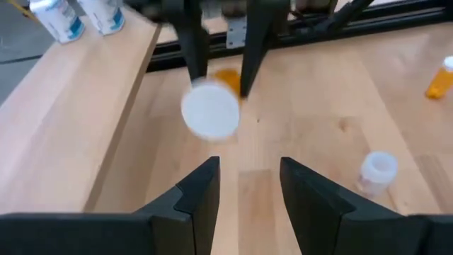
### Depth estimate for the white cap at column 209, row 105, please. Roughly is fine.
approx. 170 mm

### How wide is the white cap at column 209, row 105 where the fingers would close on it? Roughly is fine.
approx. 45 mm

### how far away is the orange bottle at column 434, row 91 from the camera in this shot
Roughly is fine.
approx. 334 mm

